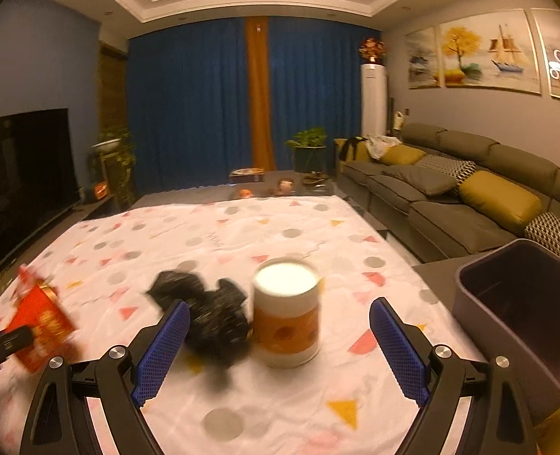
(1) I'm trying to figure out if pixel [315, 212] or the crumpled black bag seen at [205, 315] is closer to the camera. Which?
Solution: The crumpled black bag seen at [205, 315].
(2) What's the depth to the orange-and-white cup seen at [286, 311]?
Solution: About 17.0 cm.
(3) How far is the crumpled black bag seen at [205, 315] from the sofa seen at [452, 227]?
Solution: About 133.2 cm.
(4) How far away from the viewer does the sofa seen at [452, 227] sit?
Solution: About 106.5 cm.
